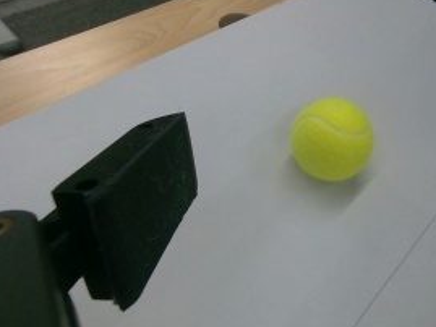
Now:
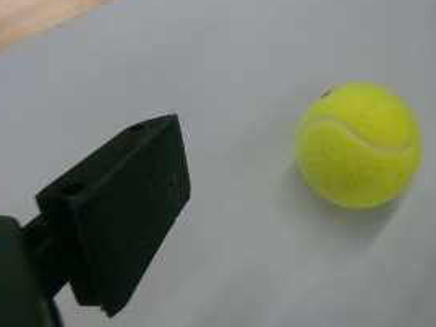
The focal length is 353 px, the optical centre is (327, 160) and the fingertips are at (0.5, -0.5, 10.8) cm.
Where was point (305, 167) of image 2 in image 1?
[296, 150]
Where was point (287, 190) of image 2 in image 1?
[284, 173]
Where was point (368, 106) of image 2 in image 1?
[335, 106]
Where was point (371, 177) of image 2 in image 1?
[338, 151]
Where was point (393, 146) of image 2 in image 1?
[351, 131]
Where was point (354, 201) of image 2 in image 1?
[328, 172]
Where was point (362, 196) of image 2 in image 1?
[333, 167]
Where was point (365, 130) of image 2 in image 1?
[333, 121]
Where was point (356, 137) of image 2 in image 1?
[327, 125]
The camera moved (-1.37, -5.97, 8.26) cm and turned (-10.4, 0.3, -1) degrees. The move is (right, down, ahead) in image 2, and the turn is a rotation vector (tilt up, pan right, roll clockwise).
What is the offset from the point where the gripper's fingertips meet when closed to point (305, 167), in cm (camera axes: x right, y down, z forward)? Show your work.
Same point in image 1: (296, 150)
Lens distortion: small
With the camera's turn undone = (296, 150) rotated by (10.4, -0.3, 1) degrees = (294, 84)
Shift in y = 84 − 167 = -83 px
Pixels from centre = 84 − 160 = -76 px
Depth = (focal length × move down − pixels from centre × move ahead) / shift = (353 × (-5.97) − (-76) × 8.26) / (-83) = (-2107.41 − (-627.76)) / (-83) = -1479.65 / (-83) = 17.8 cm
Right of the camera = (x − centre x) × depth / focal length = (305 − 327) × 17.8 / 353 = -1.1 cm
Down from the camera = (y − centre y) × depth / focal length = (167 − 160) × 17.8 / 353 = 0.4 cm
From the fingertips = (right, down, depth) − fingertips = (-1.1, 0.4, 17.8) − (0.5, -0.5, 10.8) = (-1.6, 0.9, 7.0) cm
Between the fingers? no
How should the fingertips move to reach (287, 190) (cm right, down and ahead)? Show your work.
Same point in image 1: (284, 173)
Lens distortion: small
With the camera's turn undone = (284, 173) rotated by (10.4, -0.3, 1) degrees = (282, 108)
Shift in y = 108 − 190 = -82 px
Pixels from centre = 108 − 160 = -52 px
Depth = (focal length × move down − pixels from centre × move ahead) / shift = (353 × (-5.97) − (-52) × 8.26) / (-82) = (-2107.41 − (-429.52)) / (-82) = -1677.89 / (-82) = 20.5 cm
Right of the camera = (x − centre x) × depth / focal length = (287 − 327) × 20.5 / 353 = -2.3 cm
Down from the camera = (y − centre y) × depth / focal length = (190 − 160) × 20.5 / 353 = 1.7 cm
From the fingertips = (right, down, depth) − fingertips = (-2.3, 1.7, 20.5) − (0.5, -0.5, 10.8) = (-2.8, 2.2, 9.7) cm
Between the fingers? no
